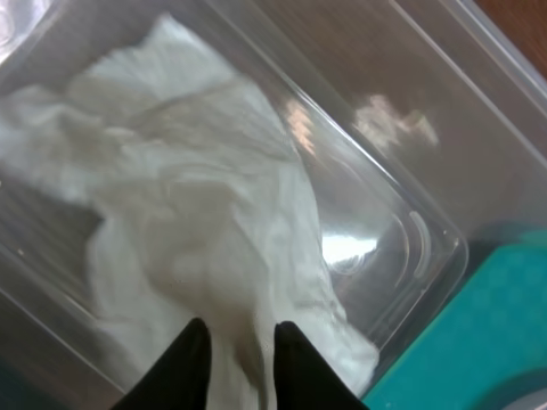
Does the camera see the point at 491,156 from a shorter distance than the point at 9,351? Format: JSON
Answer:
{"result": false}
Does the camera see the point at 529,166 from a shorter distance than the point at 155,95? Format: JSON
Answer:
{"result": false}
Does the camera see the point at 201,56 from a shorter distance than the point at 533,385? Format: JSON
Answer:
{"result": true}
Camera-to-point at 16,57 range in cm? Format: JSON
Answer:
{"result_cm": 17.6}
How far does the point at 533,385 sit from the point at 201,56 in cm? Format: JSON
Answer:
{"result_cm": 29.2}
